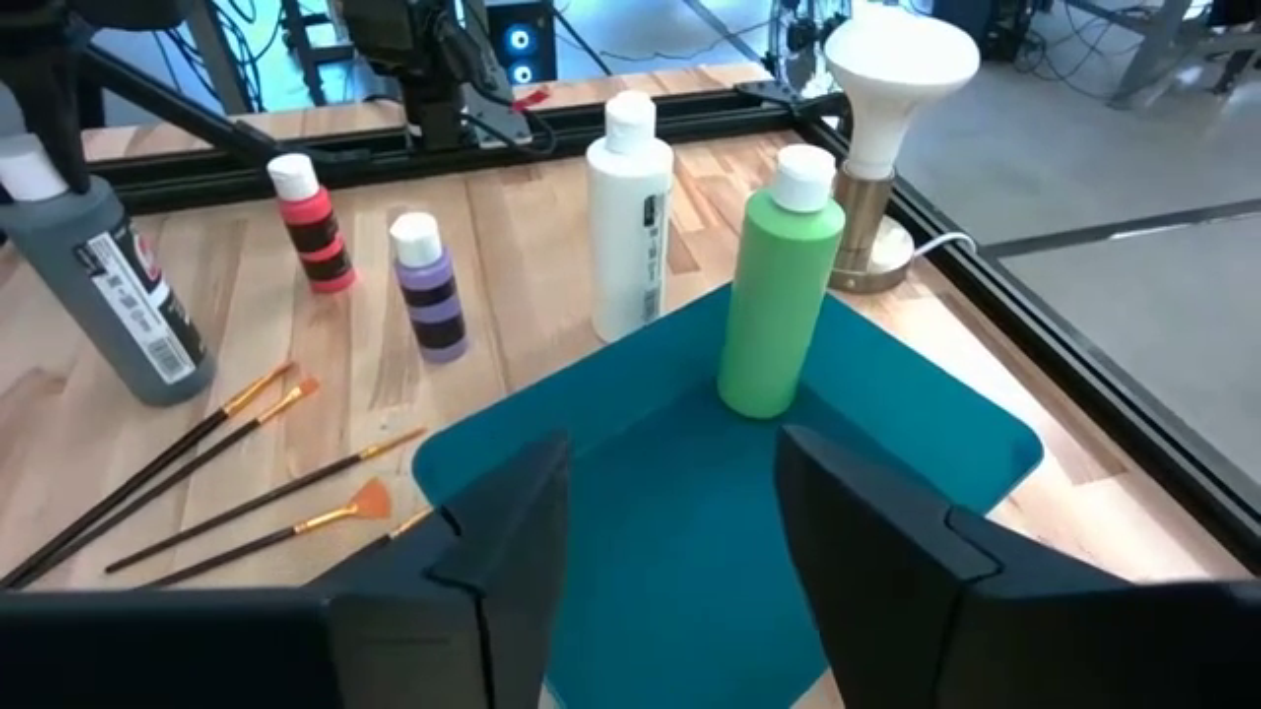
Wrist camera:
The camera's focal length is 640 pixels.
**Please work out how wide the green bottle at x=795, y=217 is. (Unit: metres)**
0.047

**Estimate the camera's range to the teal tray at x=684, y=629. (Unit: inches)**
12.1

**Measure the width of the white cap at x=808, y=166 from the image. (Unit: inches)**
1.0

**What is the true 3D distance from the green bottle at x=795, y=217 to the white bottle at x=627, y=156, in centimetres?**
10.1

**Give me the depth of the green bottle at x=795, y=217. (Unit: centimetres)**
30.9

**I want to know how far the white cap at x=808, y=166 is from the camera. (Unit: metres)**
0.297

